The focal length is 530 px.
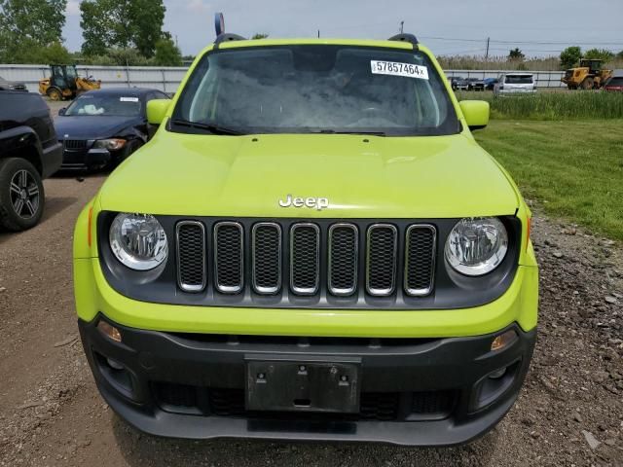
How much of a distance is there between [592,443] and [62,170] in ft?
27.8

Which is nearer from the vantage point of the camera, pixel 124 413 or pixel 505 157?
pixel 124 413

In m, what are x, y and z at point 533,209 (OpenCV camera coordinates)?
(2.77, -0.30, 6.55)

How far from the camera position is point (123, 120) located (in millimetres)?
9031

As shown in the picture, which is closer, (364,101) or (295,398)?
(295,398)

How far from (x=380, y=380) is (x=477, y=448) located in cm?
97

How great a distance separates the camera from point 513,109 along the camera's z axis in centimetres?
1789

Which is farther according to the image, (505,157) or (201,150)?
(505,157)

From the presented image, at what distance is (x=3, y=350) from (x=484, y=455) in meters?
2.90

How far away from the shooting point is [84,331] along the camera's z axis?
2.06 meters

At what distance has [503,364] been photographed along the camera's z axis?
1.94 metres

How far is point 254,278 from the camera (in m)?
1.89

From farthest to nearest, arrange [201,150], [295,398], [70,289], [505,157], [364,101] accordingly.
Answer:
[505,157]
[70,289]
[364,101]
[201,150]
[295,398]

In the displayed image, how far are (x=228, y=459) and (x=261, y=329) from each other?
0.92m

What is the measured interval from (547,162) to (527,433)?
805 cm

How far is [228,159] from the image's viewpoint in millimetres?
2295

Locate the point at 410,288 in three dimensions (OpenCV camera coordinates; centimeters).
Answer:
(36, 20, 191)

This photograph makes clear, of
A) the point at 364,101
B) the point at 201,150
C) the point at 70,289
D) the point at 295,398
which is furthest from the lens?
the point at 70,289

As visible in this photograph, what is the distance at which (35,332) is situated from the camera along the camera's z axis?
3.56m

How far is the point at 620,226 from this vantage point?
5.62m

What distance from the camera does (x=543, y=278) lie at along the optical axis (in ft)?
14.4

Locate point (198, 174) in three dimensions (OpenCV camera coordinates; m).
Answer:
(-0.46, -0.24, 2.11)

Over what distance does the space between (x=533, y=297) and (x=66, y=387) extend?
2.46m
